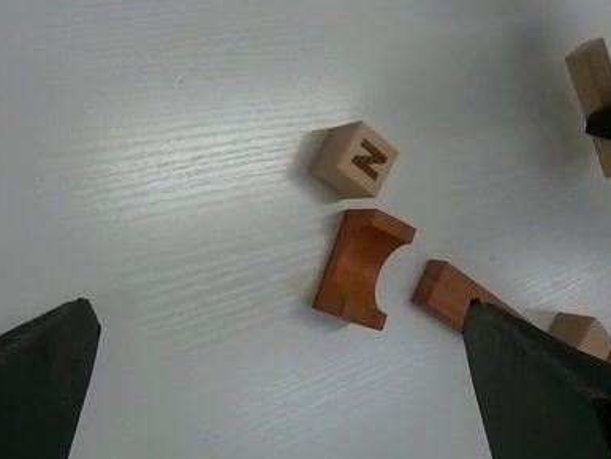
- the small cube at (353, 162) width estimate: 3.8 centimeters
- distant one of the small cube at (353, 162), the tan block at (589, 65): The tan block
